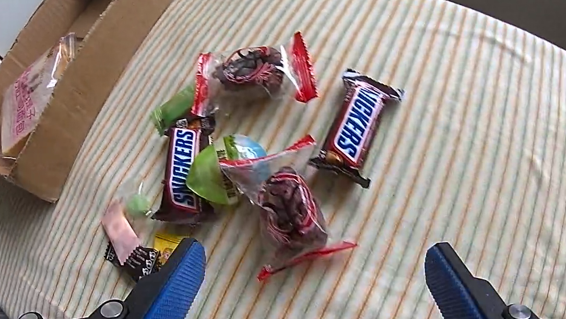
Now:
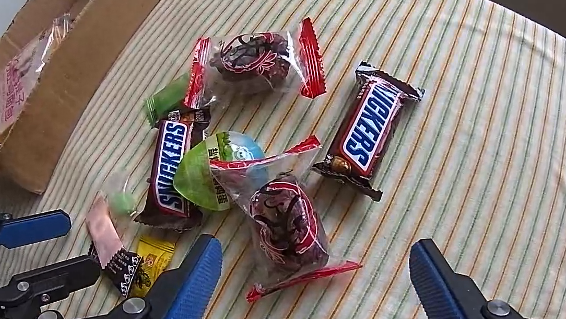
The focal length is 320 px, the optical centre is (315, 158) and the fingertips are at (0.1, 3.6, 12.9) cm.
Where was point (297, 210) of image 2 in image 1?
[298, 197]
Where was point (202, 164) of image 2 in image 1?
[212, 164]
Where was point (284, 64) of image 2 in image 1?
[279, 73]
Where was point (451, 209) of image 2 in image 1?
[432, 194]
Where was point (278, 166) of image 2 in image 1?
[279, 162]
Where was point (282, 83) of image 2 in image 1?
[278, 91]
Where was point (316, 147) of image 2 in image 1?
[311, 144]
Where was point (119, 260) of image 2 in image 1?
[138, 256]
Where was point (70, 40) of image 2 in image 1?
[80, 57]
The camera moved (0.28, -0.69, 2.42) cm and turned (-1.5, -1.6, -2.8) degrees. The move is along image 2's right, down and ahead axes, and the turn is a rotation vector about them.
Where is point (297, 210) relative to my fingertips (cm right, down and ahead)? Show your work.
Same point in image 1: (298, 197)
Lens distortion: small
With the camera's turn undone = (298, 197) rotated by (1.5, 1.6, 2.8) degrees = (305, 188)
Disparity in y = 188 - 210 = -22 px
Pixels from centre = 188 - 158 = 30 px
Depth = (focal length * move down - pixels from centre * move ahead) / disparity = (320 * (-0.69) - 30 * 2.42) / (-22) = (-220.8 - 72.6) / (-22) = -293.4 / (-22) = 13.3 cm
Right of the camera = (x - centre x) * depth / focal length = (297 - 315) * 13.3 / 320 = -0.7 cm
Down from the camera = (y - centre y) * depth / focal length = (210 - 158) * 13.3 / 320 = 2.2 cm
Offset = (right, down, depth) - fingertips = (-0.7, 2.2, 13.3) - (0.1, 3.6, 12.9) = (-0.8, -1.4, 0.4) cm
Between the fingers? maybe
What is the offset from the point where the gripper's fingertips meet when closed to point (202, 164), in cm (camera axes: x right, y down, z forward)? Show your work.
Same point in image 1: (212, 164)
Lens distortion: small
With the camera's turn undone = (212, 164) rotated by (1.5, 1.6, 2.8) degrees = (222, 151)
Disparity in x = 222 - 202 = 20 px
Pixels from centre = 222 - 315 = -93 px
Depth = (focal length * move right - pixels from centre * move ahead) / disparity = (320 * 0.28 - (-93) * 2.42) / 20 = (89.6 - (-225.06)) / 20 = 314.66 / 20 = 15.7 cm
Right of the camera: about -5.8 cm
Down from the camera: about 0.3 cm
Offset = (right, down, depth) - fingertips = (-5.8, 0.3, 15.7) - (0.1, 3.6, 12.9) = (-5.9, -3.3, 2.8) cm
Between the fingers? no
